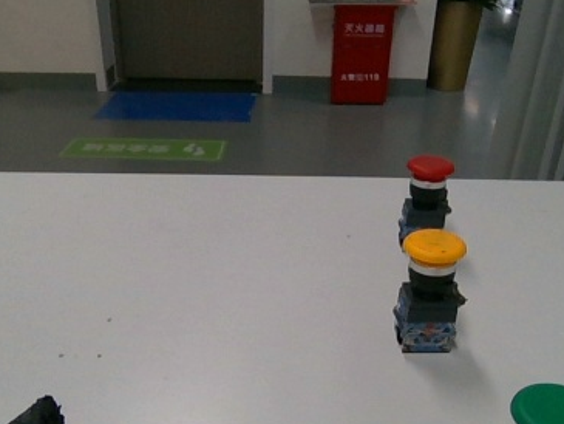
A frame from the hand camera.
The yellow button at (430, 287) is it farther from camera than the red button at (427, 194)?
No
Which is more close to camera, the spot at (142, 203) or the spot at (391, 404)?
The spot at (391, 404)
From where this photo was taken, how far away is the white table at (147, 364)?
0.381 m
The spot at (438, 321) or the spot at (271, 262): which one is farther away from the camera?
The spot at (271, 262)
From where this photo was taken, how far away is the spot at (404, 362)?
0.389 m
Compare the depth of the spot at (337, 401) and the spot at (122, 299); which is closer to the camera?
The spot at (337, 401)
